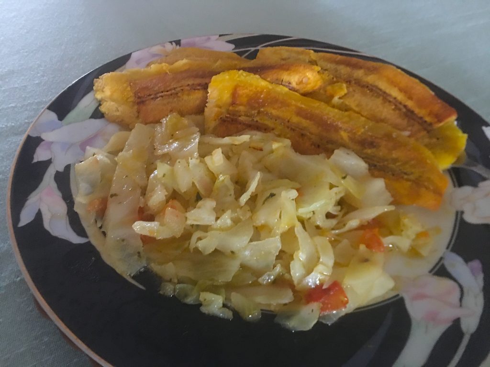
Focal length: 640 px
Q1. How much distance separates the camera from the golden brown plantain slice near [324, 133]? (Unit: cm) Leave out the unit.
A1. 30.8

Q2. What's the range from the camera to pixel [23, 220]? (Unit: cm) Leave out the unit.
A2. 27.5

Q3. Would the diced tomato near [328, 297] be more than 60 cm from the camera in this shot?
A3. No

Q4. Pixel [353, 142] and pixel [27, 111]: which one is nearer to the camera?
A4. pixel [353, 142]

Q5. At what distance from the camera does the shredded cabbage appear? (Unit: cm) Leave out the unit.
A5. 27.7

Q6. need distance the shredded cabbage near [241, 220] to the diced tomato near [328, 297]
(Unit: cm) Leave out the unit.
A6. 5.0

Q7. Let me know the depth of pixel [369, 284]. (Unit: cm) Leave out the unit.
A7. 26.4

